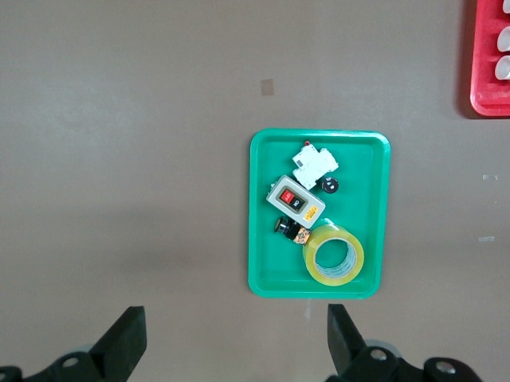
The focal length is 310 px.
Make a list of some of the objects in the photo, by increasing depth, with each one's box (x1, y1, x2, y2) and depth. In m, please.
white circuit breaker: [292, 144, 339, 190]; 0.576 m
red tray: [470, 0, 510, 116]; 0.587 m
yellow tape roll: [303, 224, 364, 286]; 0.594 m
green tray: [248, 128, 390, 298]; 0.636 m

